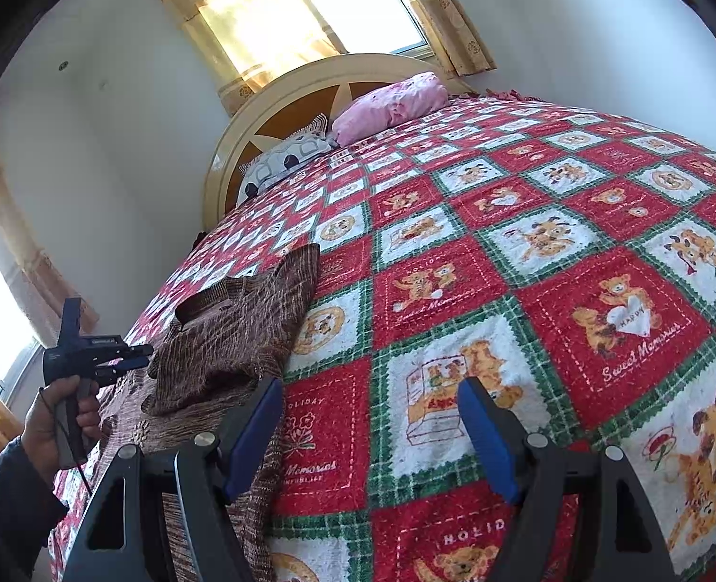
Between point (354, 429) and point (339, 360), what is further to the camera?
point (339, 360)

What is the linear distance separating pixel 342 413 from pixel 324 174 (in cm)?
80.4

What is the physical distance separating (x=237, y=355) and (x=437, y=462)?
20.0 cm

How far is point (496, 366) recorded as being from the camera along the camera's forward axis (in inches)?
4.72

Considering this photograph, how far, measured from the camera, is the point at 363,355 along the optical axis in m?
0.174

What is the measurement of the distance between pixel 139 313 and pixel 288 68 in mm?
1749

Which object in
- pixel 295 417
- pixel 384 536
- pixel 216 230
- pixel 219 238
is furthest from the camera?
pixel 216 230

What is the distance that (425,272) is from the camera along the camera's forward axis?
8.49 inches

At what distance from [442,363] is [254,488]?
0.115 meters

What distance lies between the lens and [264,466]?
0.124 metres

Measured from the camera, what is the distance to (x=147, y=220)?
5.867 feet

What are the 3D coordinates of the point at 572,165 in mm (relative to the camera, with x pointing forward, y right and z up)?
(240, 241, 146)

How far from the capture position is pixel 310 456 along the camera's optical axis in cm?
12.8

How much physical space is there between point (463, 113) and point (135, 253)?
2110mm

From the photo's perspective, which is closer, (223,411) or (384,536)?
(384,536)

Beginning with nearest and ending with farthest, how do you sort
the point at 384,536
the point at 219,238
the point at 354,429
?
the point at 384,536, the point at 354,429, the point at 219,238

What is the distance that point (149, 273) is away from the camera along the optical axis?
1689 millimetres

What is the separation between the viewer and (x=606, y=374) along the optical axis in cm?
8.3

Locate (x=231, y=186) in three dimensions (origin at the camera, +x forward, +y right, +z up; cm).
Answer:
(164.3, -80.1, 66.3)

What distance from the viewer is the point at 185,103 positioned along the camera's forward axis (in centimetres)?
134.5

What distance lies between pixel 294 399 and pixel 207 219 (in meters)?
1.962

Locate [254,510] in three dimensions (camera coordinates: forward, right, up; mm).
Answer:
(104, -51, -104)

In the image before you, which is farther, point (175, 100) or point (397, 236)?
point (175, 100)
